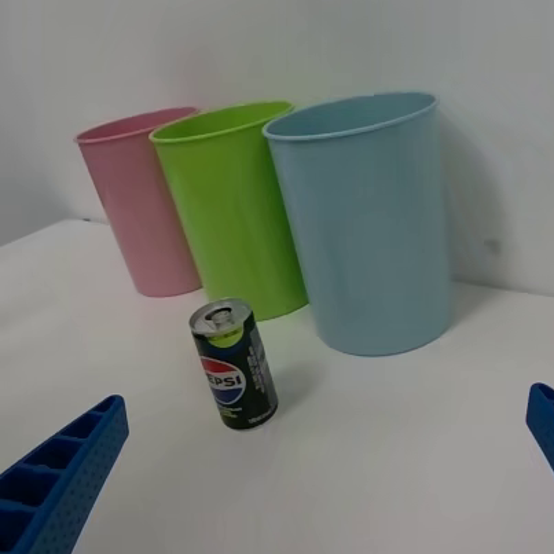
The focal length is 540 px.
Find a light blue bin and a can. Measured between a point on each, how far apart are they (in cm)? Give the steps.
Light blue bin: pixel (363, 219), depth ≈ 47.0 cm
Can: pixel (234, 364), depth ≈ 43.4 cm
Difference across the image ≈ 15.9 cm
Depth difference = 47.0 - 43.4 = 3.6 cm
Distance = √(difference across the image² + depth difference²) = √(15.9² + 3.6²) = 16.3 cm
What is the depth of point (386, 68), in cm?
56.5
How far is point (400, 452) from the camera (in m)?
0.412
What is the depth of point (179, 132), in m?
0.647
